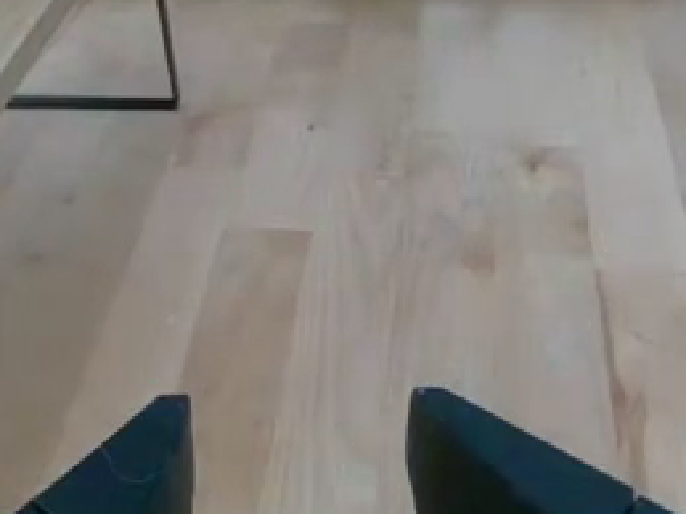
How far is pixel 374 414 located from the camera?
0.381m

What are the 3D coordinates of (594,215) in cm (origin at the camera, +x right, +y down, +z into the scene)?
(12.9, -2.1, 47.3)

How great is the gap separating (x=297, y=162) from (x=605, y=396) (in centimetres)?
21.9

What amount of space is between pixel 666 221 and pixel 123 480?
0.434 metres

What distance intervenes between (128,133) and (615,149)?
290mm

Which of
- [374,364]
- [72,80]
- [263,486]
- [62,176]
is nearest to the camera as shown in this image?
[263,486]

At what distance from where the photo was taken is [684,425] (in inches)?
14.85

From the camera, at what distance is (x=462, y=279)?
0.440 metres

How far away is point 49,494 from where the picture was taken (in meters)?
0.073

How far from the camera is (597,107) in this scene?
0.542 meters

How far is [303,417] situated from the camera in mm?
380

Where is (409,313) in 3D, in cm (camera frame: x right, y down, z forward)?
(3.0, 2.8, 42.4)

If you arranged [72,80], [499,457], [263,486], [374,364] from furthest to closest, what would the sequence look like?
[72,80] > [374,364] > [263,486] > [499,457]

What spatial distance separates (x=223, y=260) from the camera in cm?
45.2

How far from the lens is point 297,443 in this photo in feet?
1.215

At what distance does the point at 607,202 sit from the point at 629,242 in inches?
1.23

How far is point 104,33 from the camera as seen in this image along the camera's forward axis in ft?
2.066

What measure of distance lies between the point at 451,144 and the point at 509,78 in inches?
3.09

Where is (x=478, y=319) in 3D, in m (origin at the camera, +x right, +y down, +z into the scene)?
(0.062, 0.030, 0.421)

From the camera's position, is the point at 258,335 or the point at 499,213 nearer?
the point at 258,335

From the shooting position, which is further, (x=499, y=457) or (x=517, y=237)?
(x=517, y=237)

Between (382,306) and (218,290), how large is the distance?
0.273ft

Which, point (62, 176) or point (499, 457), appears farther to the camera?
point (62, 176)
